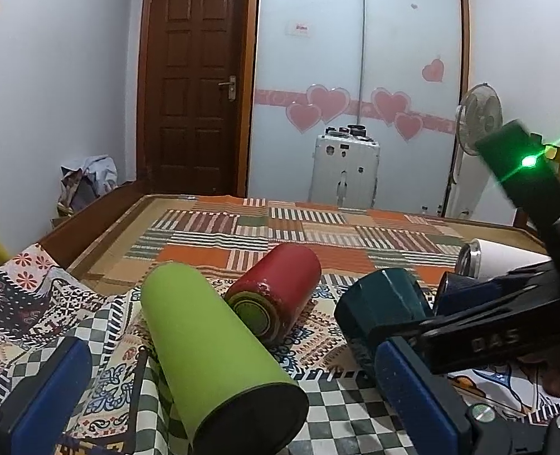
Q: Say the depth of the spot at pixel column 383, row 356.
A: 10.8 centimeters.
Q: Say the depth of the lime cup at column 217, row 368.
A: 15.5 centimeters.
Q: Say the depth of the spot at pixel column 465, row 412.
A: 7.0 centimeters.
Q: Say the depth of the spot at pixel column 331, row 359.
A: 26.3 centimeters.
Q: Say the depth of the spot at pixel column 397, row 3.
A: 186.7 centimeters.
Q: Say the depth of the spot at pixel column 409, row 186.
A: 228.7 centimeters.
